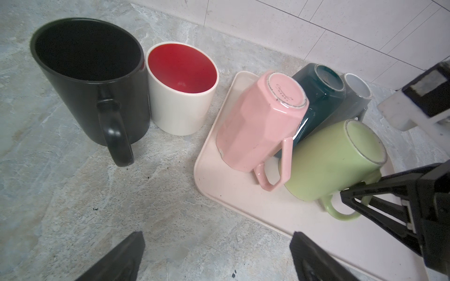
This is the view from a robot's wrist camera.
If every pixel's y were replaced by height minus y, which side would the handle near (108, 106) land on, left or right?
Left.
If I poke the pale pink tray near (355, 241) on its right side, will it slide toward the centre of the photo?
Yes.
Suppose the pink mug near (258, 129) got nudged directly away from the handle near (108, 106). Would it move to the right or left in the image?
Right.
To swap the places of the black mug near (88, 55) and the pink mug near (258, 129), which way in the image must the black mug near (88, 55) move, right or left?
Right.
